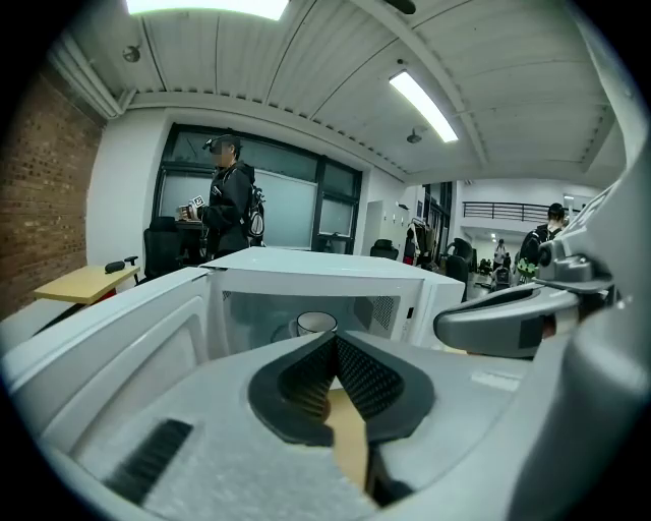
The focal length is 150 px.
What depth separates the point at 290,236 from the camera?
8.428 ft

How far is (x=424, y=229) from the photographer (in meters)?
3.514

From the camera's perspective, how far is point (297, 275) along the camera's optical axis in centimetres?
19.9

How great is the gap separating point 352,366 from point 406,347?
34mm

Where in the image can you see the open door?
(111, 336)

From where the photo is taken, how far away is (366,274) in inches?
9.37

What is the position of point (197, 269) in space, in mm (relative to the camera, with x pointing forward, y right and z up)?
(155, -159, -12)

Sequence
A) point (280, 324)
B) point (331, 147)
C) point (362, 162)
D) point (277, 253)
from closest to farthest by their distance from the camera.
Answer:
point (277, 253) → point (280, 324) → point (331, 147) → point (362, 162)

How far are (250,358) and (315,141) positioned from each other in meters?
2.908

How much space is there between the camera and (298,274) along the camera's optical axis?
0.653 ft

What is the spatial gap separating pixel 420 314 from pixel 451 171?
3.736 metres

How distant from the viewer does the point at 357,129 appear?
2.056 meters

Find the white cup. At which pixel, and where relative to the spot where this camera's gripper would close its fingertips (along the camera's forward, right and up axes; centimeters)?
(313, 326), offset (17.1, -3.5, -7.6)

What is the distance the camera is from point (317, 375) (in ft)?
0.256

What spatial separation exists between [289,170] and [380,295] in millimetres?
2797

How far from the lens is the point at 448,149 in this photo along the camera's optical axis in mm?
1884

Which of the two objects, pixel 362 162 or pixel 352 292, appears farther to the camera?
pixel 362 162

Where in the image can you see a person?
(226, 198)

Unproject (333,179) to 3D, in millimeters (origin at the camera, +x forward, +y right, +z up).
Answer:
(2799, 100, 1558)

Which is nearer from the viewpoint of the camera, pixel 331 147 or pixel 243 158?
pixel 243 158
